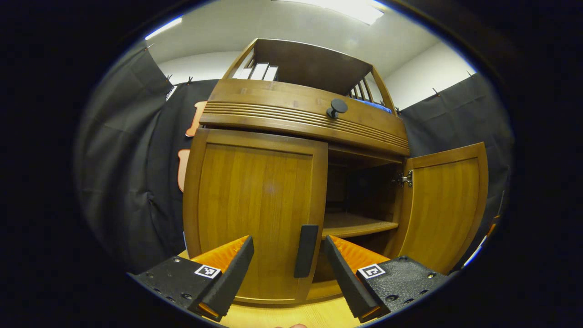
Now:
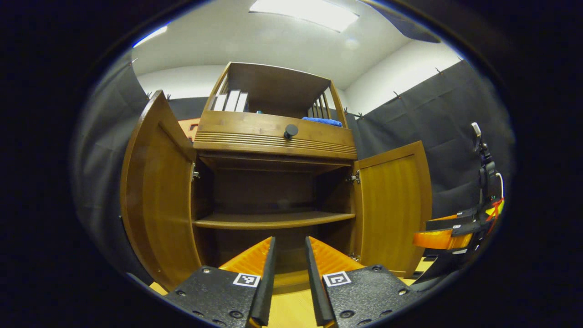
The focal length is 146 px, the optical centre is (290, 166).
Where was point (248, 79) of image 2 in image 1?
[277, 56]
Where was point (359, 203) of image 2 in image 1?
[407, 210]
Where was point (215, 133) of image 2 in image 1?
[232, 103]
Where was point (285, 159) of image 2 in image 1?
[326, 145]
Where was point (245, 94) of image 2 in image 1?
[274, 68]
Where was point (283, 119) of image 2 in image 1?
[326, 93]
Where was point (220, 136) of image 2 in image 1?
[238, 107]
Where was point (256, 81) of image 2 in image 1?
[286, 59]
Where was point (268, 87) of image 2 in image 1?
[300, 66]
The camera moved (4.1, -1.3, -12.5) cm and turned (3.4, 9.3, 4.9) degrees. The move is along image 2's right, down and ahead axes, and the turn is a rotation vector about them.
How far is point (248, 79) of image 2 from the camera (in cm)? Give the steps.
In image 1: (277, 56)
Lens distortion: too large to triangulate
Estimated depth ≈ 67.9 cm
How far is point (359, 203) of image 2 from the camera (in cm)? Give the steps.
In image 1: (407, 210)
Lens distortion: too large to triangulate
Estimated depth ≈ 46.3 cm
